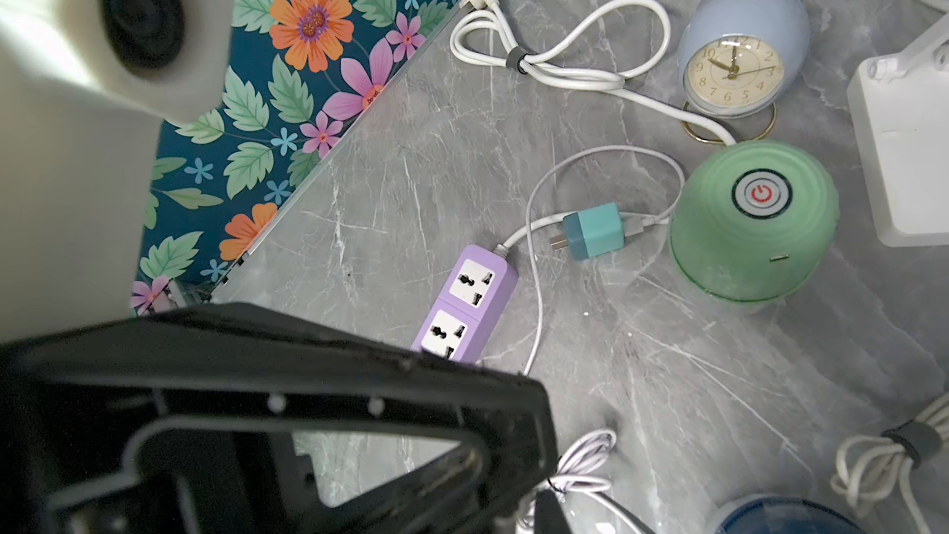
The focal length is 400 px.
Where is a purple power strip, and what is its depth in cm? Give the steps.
Position in the image: (472, 302)
Edge pixels: (440, 293), (496, 324)
Apparent size = √((496 - 440)² + (324 - 293)²) = 64 px
Actual size ≈ 5.7 cm
Distance from the camera = focal length · actual size / apparent size = 400 · 5.7 / 64 = 35.6 cm
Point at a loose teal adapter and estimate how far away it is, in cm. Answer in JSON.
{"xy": [590, 234], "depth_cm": 32.1}
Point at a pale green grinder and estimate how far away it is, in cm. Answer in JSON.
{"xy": [752, 221], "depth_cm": 21.6}
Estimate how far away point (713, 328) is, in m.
0.310
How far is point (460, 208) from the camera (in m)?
0.420
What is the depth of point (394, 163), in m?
0.469
